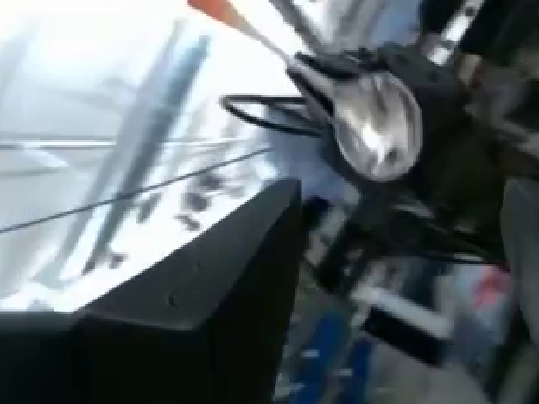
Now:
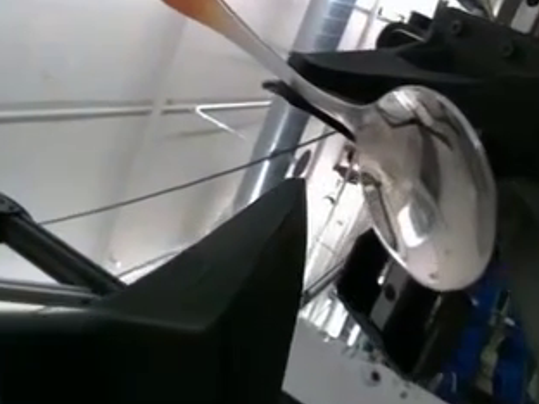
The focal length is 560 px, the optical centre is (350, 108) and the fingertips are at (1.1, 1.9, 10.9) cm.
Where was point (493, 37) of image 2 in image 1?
[421, 65]
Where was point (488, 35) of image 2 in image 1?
[417, 63]
